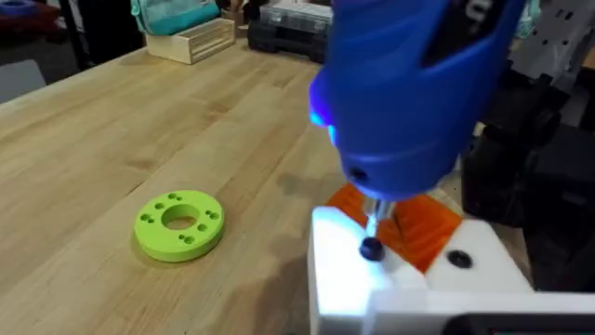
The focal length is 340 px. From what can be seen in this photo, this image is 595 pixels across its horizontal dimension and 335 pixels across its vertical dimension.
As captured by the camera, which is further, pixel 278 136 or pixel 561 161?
pixel 561 161

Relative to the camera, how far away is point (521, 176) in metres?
0.447

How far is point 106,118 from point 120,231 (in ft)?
0.822

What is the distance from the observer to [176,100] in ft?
1.962

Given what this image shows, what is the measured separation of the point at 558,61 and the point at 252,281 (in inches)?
15.79

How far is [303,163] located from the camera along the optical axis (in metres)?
0.482

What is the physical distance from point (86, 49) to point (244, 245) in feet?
8.453

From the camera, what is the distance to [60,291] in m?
0.298

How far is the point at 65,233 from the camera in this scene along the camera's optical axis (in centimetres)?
34.9

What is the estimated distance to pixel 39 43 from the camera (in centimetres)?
285.3

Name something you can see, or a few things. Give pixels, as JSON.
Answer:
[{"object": "white holder", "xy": [390, 278]}]

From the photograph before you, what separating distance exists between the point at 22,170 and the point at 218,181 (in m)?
0.239

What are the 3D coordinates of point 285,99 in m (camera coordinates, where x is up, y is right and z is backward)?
(0.136, -0.017, -0.638)

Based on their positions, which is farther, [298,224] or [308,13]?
[308,13]

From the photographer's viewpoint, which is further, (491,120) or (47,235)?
(491,120)

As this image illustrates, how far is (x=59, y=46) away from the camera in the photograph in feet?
9.296

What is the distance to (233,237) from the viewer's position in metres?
0.363

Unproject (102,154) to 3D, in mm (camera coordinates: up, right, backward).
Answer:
(23, -260, -457)
